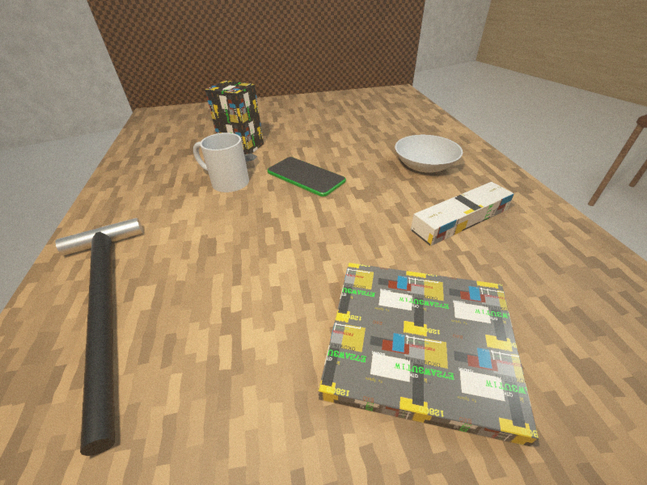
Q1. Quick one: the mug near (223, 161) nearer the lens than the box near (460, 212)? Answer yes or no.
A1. No.

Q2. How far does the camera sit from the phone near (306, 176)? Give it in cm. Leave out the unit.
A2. 62.8

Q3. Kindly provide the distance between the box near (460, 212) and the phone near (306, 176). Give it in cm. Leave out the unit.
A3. 28.8

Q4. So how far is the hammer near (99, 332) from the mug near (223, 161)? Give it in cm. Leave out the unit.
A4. 32.7

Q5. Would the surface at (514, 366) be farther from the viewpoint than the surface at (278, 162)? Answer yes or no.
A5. No.

